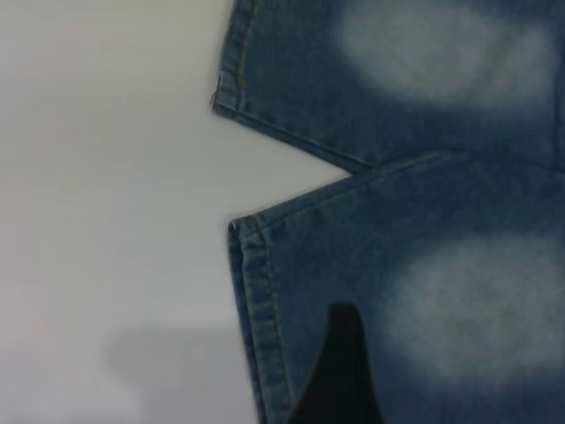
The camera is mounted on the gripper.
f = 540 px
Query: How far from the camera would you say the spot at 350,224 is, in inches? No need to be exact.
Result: 12 in
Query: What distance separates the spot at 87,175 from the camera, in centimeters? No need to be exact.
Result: 30 cm
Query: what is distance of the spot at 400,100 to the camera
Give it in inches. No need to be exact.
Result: 13 in
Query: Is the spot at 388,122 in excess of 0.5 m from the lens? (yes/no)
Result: no
